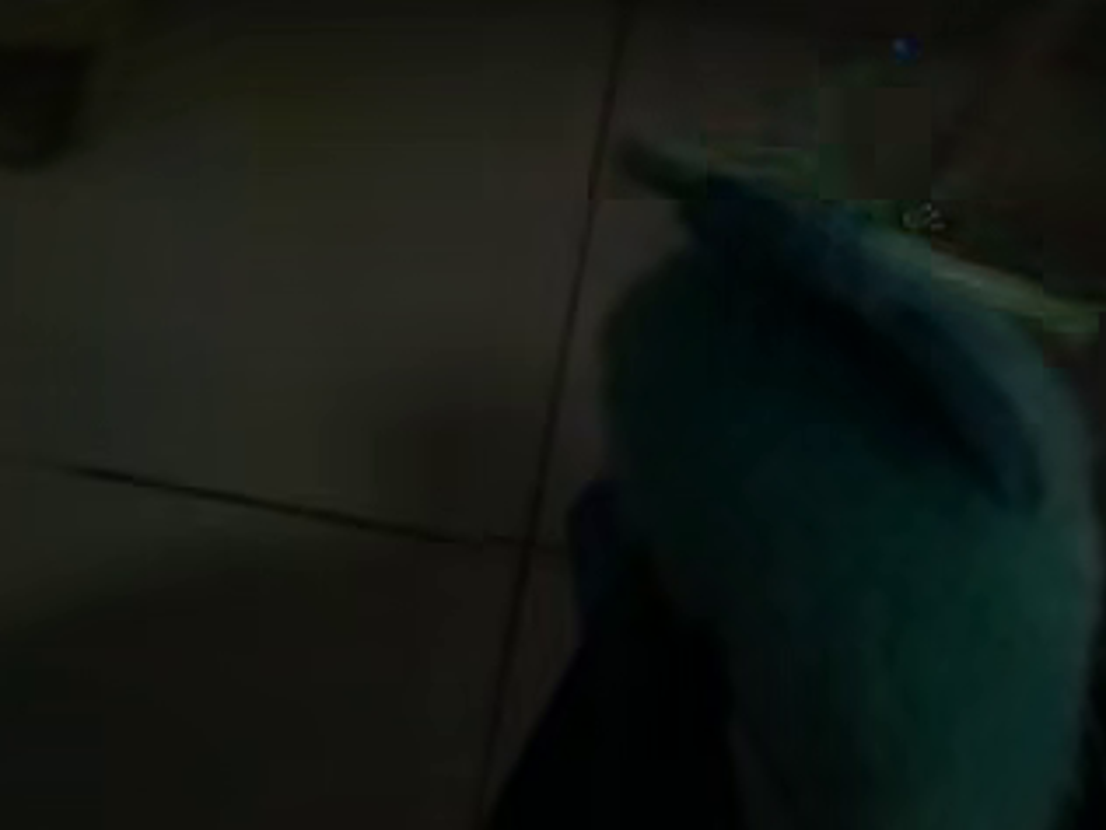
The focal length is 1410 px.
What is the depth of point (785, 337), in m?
0.08
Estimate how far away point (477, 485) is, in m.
0.65
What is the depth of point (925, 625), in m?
0.07
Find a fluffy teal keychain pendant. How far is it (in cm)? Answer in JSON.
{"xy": [852, 446], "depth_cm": 7.4}
